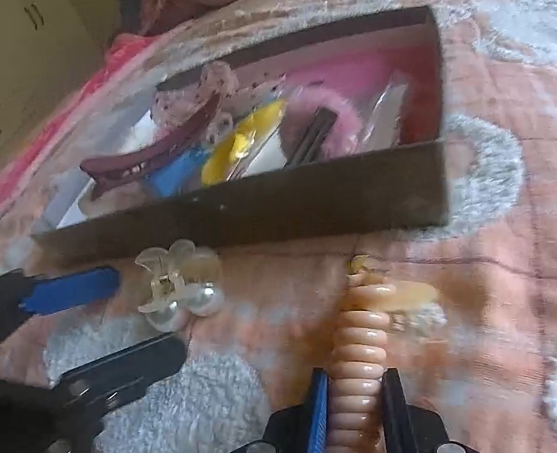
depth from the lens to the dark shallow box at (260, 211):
166 mm.
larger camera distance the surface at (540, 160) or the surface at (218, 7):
The surface at (218, 7).
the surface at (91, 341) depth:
200 mm.
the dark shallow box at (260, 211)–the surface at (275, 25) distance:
463 mm.
